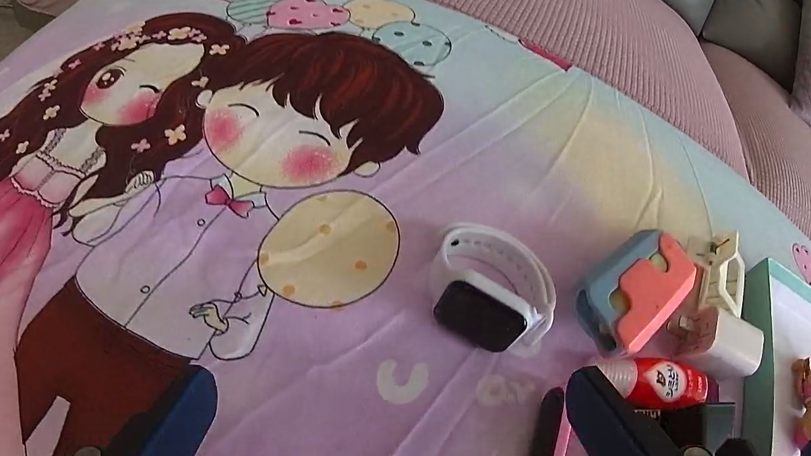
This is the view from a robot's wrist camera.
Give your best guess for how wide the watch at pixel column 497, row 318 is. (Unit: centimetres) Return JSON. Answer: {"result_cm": 5.7}
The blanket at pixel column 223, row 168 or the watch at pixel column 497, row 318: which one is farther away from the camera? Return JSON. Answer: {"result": "blanket"}
